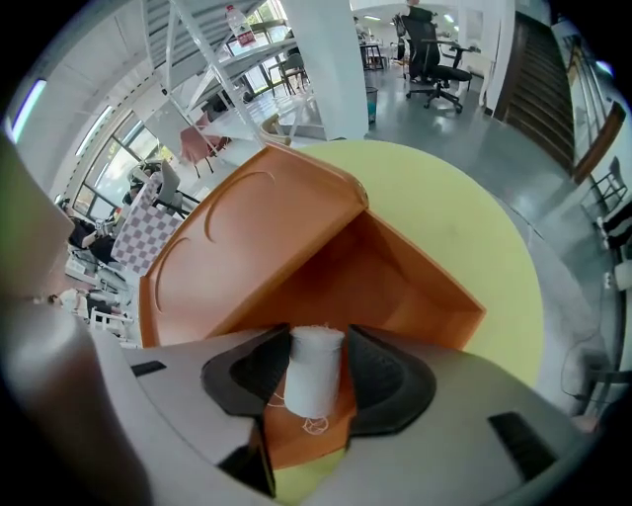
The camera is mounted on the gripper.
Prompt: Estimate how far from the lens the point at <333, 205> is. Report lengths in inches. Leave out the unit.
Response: 3.8

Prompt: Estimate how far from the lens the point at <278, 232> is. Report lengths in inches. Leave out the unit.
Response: 4.0

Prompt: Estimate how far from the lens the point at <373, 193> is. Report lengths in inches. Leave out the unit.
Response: 7.1

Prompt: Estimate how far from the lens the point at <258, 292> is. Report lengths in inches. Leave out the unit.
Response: 3.5

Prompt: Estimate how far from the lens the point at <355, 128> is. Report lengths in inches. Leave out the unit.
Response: 33.0

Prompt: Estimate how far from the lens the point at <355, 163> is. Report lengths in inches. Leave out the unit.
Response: 8.3

